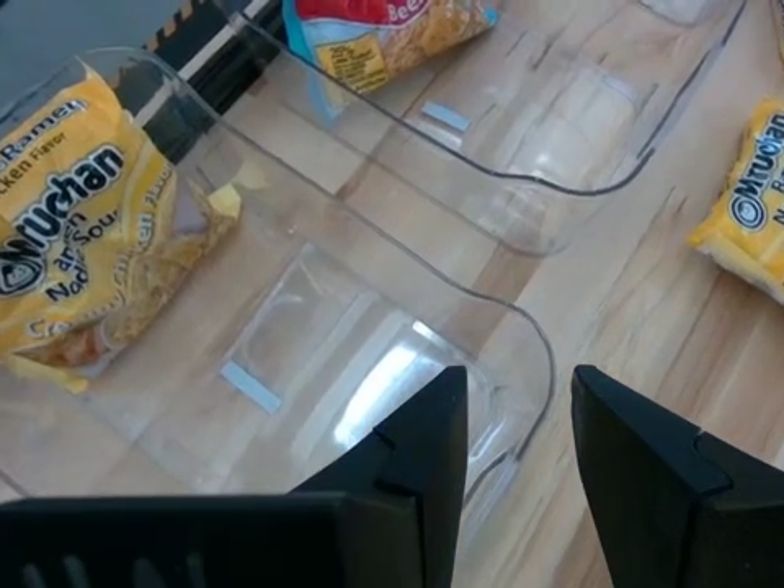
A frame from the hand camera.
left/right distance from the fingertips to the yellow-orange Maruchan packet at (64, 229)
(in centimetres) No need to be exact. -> 18 cm left
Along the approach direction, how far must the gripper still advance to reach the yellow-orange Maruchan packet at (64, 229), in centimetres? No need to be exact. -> 12 cm
